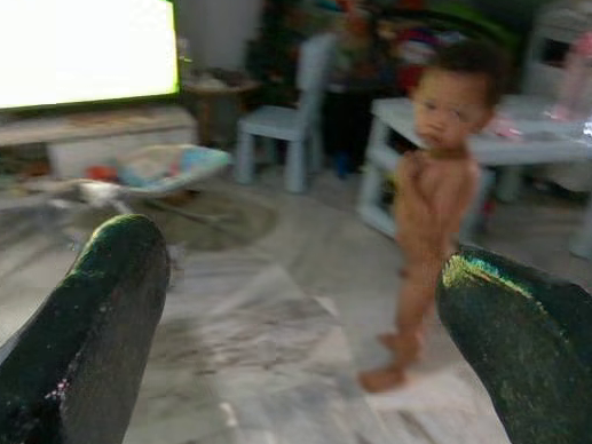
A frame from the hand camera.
between the spot at column 444, row 411 and the spot at column 459, row 319 which is further from camera

spot at column 444, row 411

between the spot at column 565, row 347 and the spot at column 470, row 308 which is further from camera

spot at column 470, row 308

between the spot at column 242, row 390 and the spot at column 527, row 325 which is further from camera

spot at column 242, row 390

